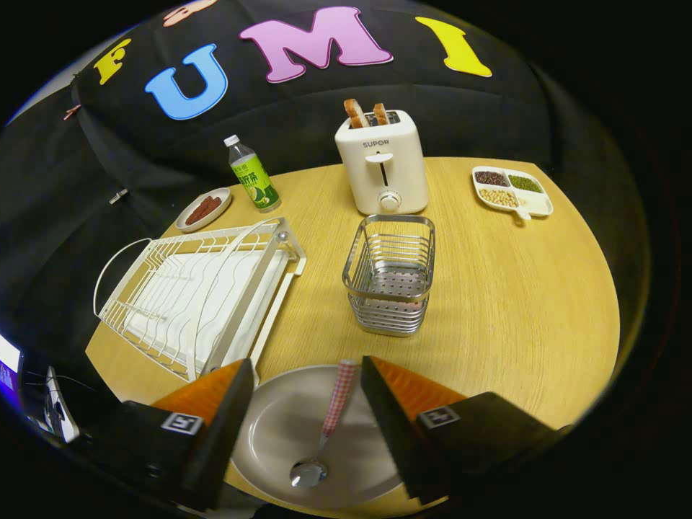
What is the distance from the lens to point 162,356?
0.27 metres

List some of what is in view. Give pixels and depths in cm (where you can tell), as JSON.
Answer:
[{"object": "spoon", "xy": [323, 432], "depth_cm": 16.6}, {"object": "white dish rack", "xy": [200, 295]}, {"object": "wire mesh basket", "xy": [391, 285]}, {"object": "green-labelled bottle", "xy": [253, 175], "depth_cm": 42.4}, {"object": "white toaster", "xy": [381, 161], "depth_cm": 28.6}, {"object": "pale round plate", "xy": [287, 426], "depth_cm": 17.2}]

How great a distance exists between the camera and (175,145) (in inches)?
23.17

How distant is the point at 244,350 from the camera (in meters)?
0.25

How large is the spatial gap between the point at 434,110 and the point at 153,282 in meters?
0.89

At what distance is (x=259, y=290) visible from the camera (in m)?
0.32

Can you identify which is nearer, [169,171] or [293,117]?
[293,117]

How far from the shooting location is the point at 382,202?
347 millimetres

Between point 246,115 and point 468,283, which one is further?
point 246,115

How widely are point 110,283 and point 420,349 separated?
1157mm

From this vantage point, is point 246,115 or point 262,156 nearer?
point 246,115

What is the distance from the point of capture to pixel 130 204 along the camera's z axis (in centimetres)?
73.6

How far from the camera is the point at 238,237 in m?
0.23

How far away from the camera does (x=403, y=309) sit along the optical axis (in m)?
0.20

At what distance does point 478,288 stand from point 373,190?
0.709 feet

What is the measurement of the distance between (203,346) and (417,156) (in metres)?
0.43

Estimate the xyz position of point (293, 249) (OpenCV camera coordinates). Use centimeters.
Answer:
(-8.5, -2.0, 37.5)

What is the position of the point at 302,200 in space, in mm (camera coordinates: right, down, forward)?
(-92, -149, 498)
